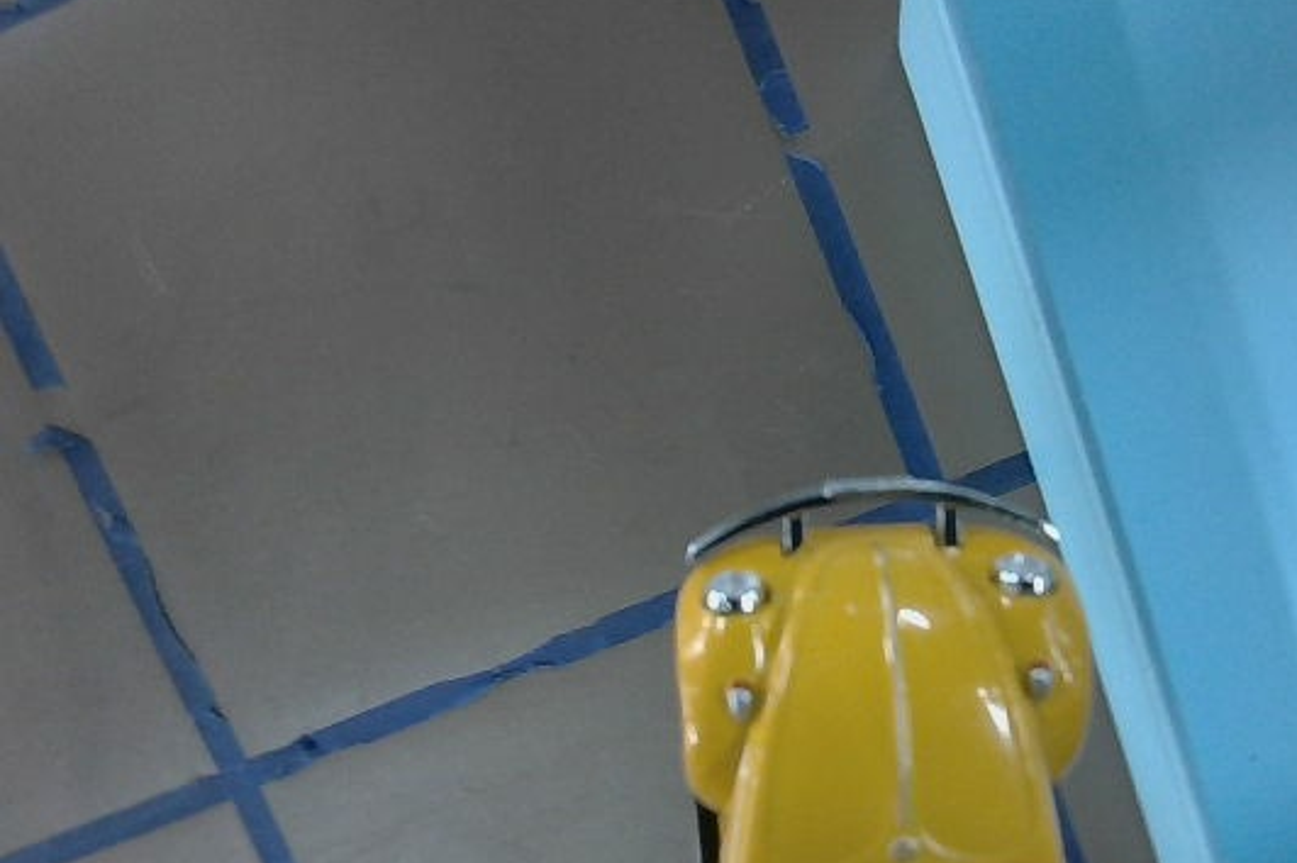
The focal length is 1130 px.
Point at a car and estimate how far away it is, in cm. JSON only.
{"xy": [886, 666], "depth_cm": 12.5}
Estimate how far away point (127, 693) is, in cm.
35.5
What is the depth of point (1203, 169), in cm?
33.2
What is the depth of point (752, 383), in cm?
34.3
